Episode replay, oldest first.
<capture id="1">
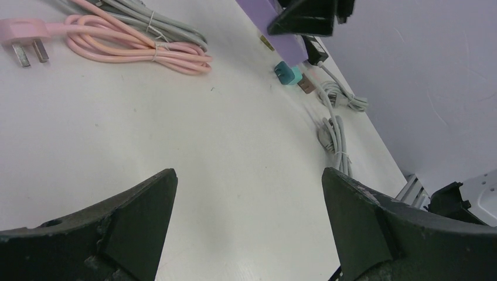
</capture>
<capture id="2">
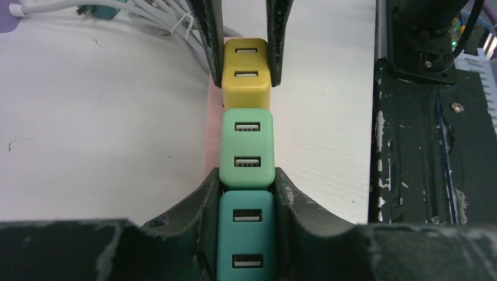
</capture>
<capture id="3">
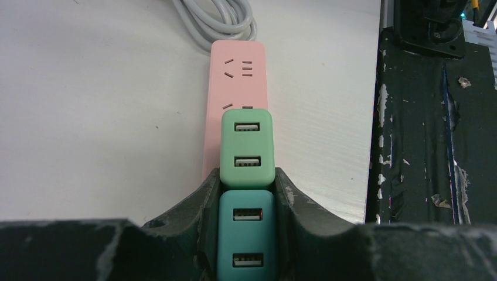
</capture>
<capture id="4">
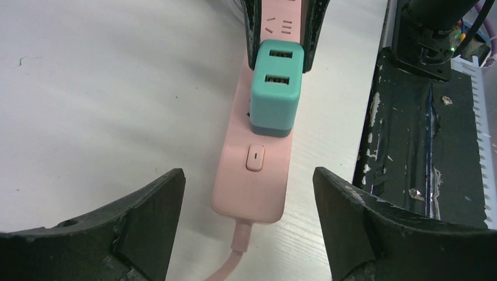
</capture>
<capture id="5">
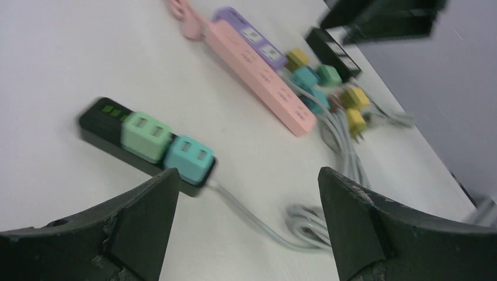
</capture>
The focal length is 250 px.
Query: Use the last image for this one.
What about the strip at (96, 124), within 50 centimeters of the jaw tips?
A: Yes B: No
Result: A
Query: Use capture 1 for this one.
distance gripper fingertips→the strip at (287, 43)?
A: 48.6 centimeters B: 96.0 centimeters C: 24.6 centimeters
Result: C
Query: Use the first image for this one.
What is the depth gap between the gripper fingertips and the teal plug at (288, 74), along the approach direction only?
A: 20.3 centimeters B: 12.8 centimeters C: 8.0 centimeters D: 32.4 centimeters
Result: D
